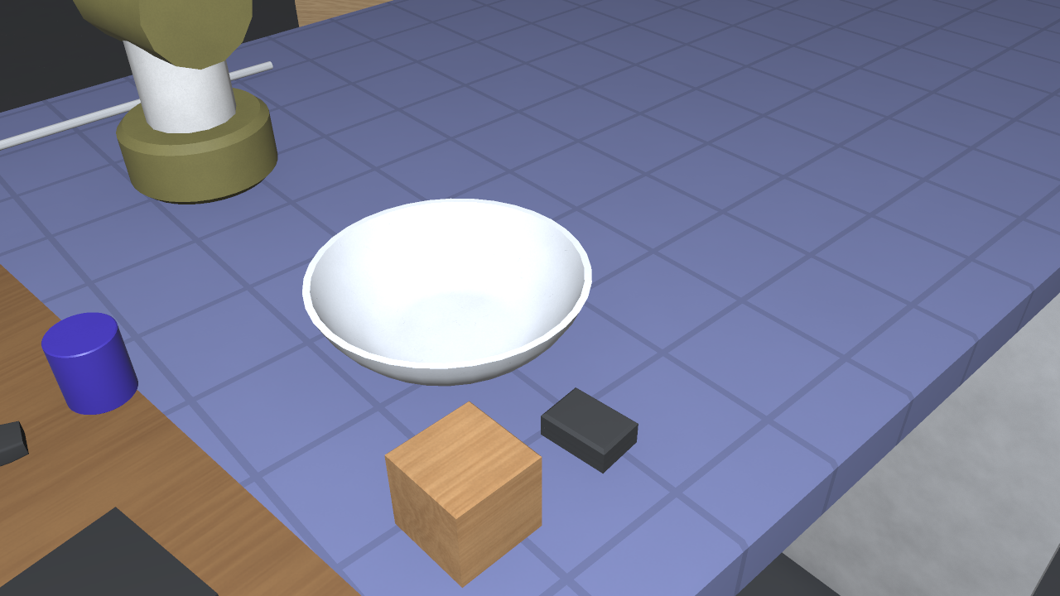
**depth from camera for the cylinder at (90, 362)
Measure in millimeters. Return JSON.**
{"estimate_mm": 336}

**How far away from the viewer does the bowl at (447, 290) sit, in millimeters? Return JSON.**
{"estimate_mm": 407}

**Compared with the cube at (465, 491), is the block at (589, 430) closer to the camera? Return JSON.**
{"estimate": false}

